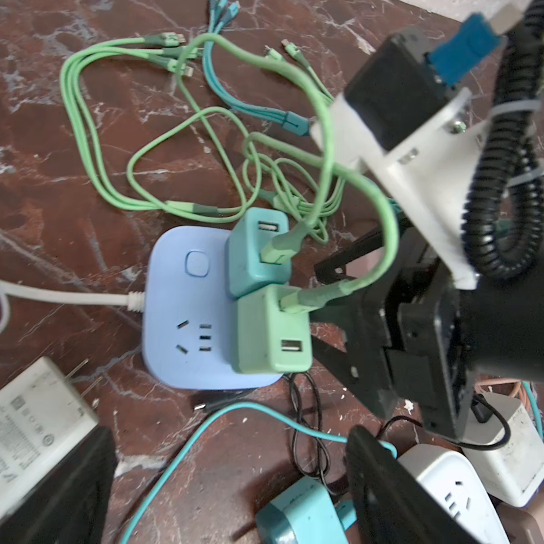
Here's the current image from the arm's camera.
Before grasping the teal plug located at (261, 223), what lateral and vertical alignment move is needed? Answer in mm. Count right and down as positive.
19, -33

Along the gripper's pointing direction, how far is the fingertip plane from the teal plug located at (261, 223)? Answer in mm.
102

